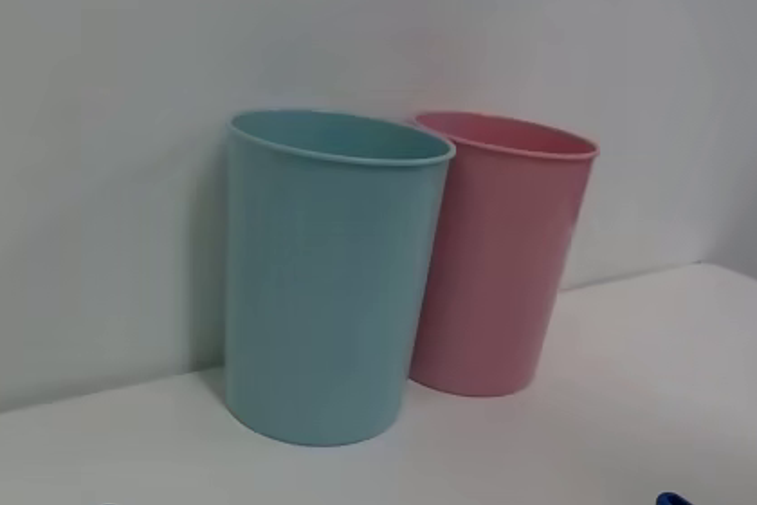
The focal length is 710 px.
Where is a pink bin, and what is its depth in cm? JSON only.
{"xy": [507, 219], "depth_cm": 56.6}
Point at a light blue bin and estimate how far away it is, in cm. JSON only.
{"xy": [327, 247], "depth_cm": 47.2}
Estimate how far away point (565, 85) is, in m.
0.746
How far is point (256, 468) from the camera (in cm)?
51.0
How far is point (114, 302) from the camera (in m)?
0.551
